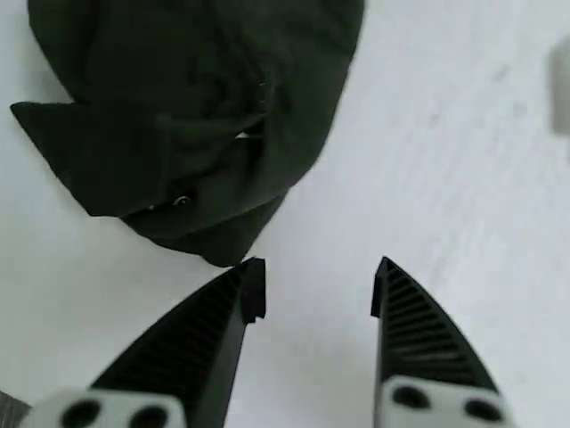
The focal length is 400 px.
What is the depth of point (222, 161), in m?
0.203
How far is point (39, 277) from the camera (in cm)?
24.4
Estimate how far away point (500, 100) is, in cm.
18.9
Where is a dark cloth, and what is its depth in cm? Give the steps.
Location: (166, 79)
Edge pixels: (27, 132), (328, 132)
Size in the image = 328 - 27 = 301 px
Real size ≈ 16.0 cm
Depth = focal length * real size / size in the image = 400 * 16.0 / 301 = 21.3 cm
